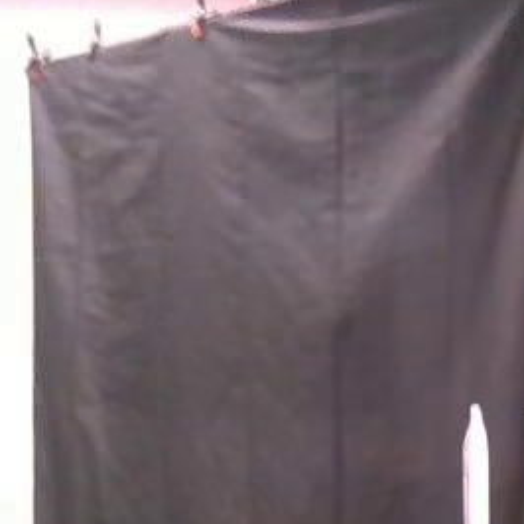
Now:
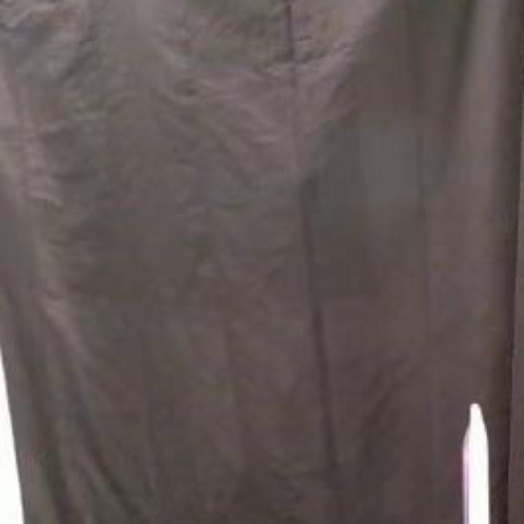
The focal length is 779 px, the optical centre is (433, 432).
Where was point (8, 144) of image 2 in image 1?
[68, 261]
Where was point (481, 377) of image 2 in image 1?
[494, 522]
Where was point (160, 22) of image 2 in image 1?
[221, 166]
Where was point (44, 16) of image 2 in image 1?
[116, 151]
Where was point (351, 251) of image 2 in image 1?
[377, 388]
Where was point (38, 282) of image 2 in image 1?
[76, 389]
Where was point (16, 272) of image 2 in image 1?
[57, 378]
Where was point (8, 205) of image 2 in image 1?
[59, 315]
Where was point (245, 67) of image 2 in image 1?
[294, 212]
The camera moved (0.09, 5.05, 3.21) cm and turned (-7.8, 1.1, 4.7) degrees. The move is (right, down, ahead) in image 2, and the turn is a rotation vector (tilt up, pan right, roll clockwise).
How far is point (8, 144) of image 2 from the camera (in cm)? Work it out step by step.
Match in image 1: (68, 261)
Lens distortion: small
With the camera's turn undone = (68, 261) rotated by (7.8, -1.1, -4.7) degrees = (17, 177)
Shift in y = 177 - 144 = 33 px
Pixels from centre = 177 - 432 = -255 px
Depth = (focal length * move down - pixels from centre * move ahead) / shift = (779 * 5.05 - (-255) * 3.21) / 33 = (3933.95 - (-818.55)) / 33 = 4752.5 / 33 = 144.0 cm
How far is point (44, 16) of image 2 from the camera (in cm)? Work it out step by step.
Match in image 1: (116, 151)
Lens distortion: too large to triangulate
Estimated depth ≈ 137.3 cm
